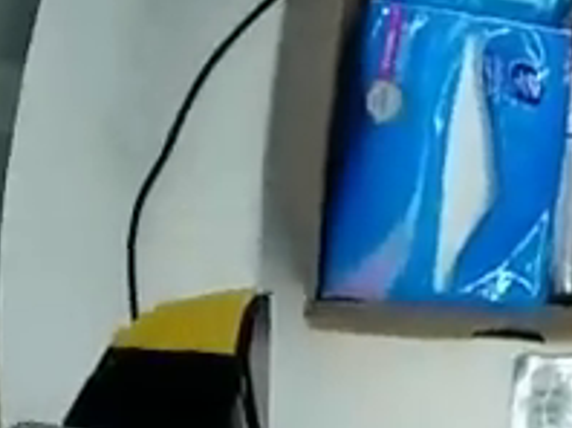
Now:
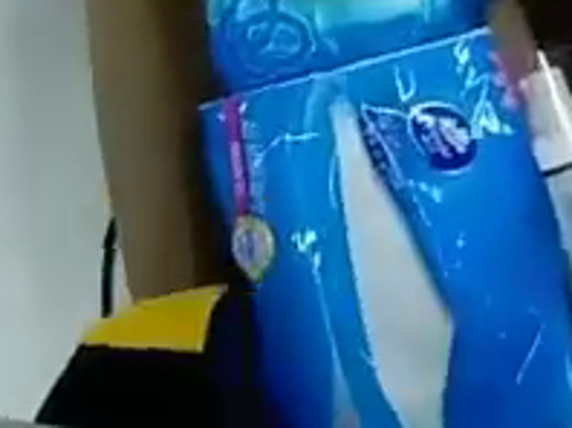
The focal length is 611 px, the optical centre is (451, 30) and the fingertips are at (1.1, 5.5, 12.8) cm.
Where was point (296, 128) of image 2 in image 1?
[439, 40]
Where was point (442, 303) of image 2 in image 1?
[488, 188]
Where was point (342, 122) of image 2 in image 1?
[470, 49]
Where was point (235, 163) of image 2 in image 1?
[388, 44]
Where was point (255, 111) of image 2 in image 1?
[414, 18]
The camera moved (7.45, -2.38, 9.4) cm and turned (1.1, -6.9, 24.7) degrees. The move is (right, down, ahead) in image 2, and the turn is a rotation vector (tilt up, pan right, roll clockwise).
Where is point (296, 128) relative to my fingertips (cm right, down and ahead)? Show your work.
In image 1: (439, 40)
Lens distortion: small
Corrected for the turn = (439, 40) rotated by (-1.1, 6.9, -24.7) degrees = (518, 40)
Parallax in x = 518 - 296 = 222 px
Pixels from centre = 518 - 451 = 67 px
Depth = (focal length × move right - pixels from centre × move ahead) / parallax = (611 × 7.45 - 67 × 9.4) / 222 = (4551.95 - 629.8) / 222 = 3922.15 / 222 = 17.7 cm
Right of the camera = (x - centre x) × depth / focal length = (296 - 451) × 17.7 / 611 = -4.5 cm
Down from the camera = (y - centre y) × depth / focal length = (128 - 30) × 17.7 / 611 = 2.8 cm
Offset = (right, down, depth) - fingertips = (-4.5, 2.8, 17.7) - (1.1, 5.5, 12.8) = (-5.6, -2.7, 4.9) cm
Between the fingers? no
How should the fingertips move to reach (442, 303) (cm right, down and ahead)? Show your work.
In image 1: (488, 188)
Lens distortion: large, but it mostly cancels out here
Corrected for the turn = (488, 188) rotated by (-1.1, 6.9, -24.7) degrees = (628, 157)
Parallax in x = 628 - 442 = 186 px
Pixels from centre = 628 - 451 = 177 px
Depth = (focal length × move right - pixels from centre × move ahead) / parallax = (611 × 7.45 - 177 × 9.4) / 186 = (4551.95 - 1663.8) / 186 = 2888.15 / 186 = 15.5 cm
Right of the camera ≈ -0.2 cm
Down from the camera ≈ 7.4 cm
Offset = (right, down, depth) - fingertips = (-0.2, 7.4, 15.5) - (1.1, 5.5, 12.8) = (-1.3, 1.9, 2.7) cm
Between the fingers? no
